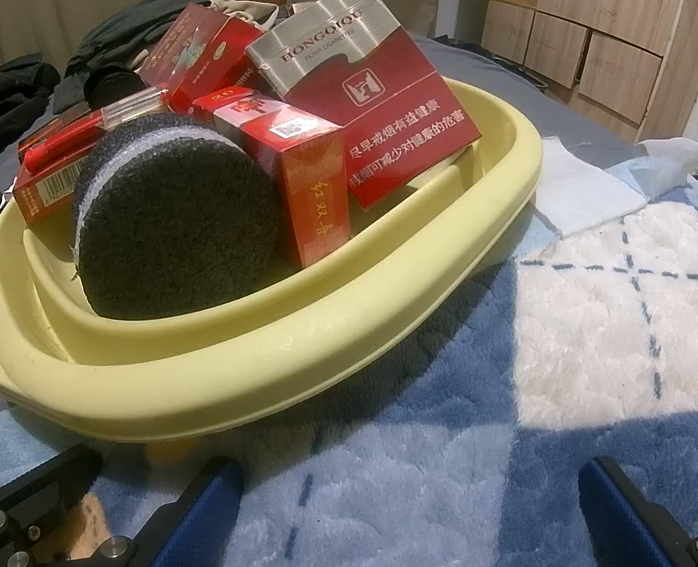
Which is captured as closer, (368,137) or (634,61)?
(368,137)

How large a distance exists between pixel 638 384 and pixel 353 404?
3.90 inches

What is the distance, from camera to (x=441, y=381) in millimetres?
129

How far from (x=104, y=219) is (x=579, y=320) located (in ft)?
0.566

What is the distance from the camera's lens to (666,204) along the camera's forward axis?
0.190 metres

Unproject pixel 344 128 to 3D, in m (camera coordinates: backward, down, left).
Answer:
(-0.183, -0.071, 0.004)

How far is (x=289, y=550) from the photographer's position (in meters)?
0.095

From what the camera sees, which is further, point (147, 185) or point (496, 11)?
point (496, 11)

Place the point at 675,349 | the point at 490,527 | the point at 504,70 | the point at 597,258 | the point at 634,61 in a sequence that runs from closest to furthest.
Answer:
1. the point at 490,527
2. the point at 675,349
3. the point at 597,258
4. the point at 504,70
5. the point at 634,61

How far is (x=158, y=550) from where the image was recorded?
0.215ft

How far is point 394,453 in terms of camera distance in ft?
0.368

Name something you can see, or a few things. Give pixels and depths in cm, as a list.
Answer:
- blue-and-white plaid blanket [638,323]: 13.5 cm

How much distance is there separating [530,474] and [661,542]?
1.93 inches

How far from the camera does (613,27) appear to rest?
1222 mm

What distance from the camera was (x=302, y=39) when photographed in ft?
0.566

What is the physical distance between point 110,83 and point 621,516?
47.8cm

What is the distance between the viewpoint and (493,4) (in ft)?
5.784

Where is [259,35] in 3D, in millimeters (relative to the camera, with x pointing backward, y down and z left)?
(-190, -132, 50)
